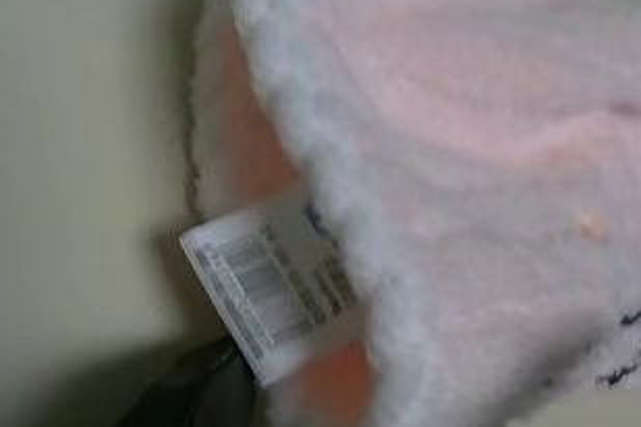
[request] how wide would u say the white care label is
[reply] 0.020 metres.
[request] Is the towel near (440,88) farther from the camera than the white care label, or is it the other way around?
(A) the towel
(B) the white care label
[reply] (A)
